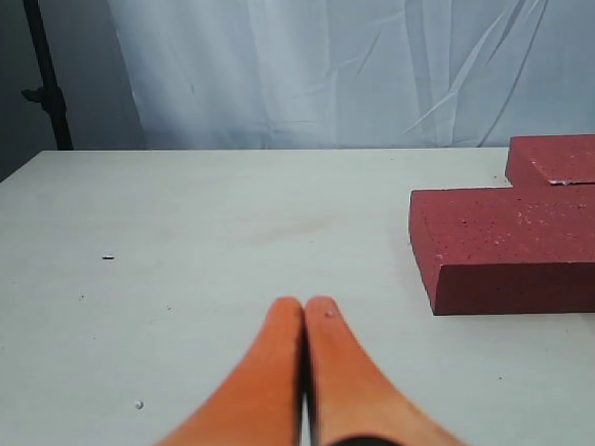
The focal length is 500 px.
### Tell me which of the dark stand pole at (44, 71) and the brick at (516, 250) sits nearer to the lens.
The nearer one is the brick.

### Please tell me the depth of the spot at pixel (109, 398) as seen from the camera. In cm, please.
Somewhere near 34 cm.

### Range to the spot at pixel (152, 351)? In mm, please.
Roughly 380 mm from the viewpoint.

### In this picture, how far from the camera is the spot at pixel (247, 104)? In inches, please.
28 in or so.

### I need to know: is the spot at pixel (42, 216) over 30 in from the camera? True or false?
False

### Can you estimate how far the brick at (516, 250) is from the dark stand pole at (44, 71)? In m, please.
Around 0.66 m, point to point.

